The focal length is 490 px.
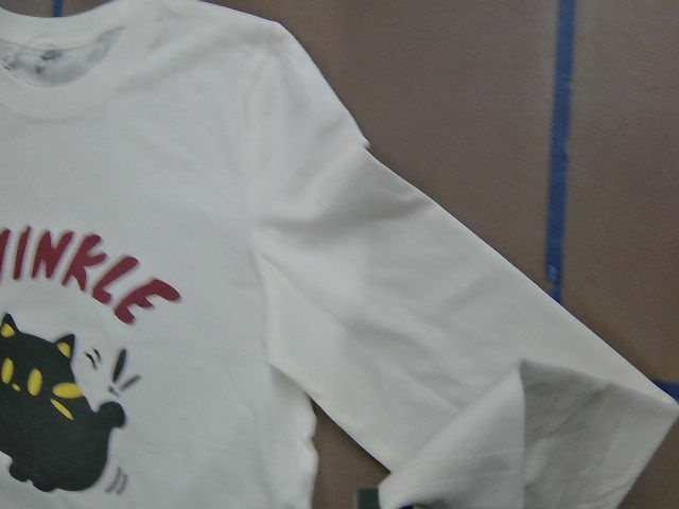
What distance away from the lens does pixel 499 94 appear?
1.018 feet

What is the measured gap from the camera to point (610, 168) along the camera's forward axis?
0.949 feet

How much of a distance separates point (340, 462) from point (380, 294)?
113 mm

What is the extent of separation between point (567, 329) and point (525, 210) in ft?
0.245

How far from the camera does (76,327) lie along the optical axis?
0.384 metres

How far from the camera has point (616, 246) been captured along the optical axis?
0.936 ft

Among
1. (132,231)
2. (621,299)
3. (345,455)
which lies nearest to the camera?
(621,299)

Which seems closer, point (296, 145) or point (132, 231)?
point (296, 145)

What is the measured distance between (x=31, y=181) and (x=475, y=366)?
0.382m

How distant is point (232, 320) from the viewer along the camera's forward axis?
0.347m

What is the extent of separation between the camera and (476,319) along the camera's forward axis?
304mm

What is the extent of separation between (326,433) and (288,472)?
3.8 cm

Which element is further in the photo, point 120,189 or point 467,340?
point 120,189

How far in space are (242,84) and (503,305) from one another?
0.241m

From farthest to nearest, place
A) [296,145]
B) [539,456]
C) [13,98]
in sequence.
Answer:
[13,98]
[296,145]
[539,456]

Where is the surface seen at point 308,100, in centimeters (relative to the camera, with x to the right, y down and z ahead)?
(-2.3, -10.8, 34.6)

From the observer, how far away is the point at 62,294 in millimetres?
391

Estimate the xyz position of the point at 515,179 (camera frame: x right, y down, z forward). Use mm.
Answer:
(108, -45, 304)

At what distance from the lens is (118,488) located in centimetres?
36.3

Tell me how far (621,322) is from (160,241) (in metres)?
0.313

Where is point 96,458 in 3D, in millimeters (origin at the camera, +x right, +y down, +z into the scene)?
(-186, 156, 371)

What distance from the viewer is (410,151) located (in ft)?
1.061

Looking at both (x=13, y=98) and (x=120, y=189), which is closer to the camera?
(x=120, y=189)
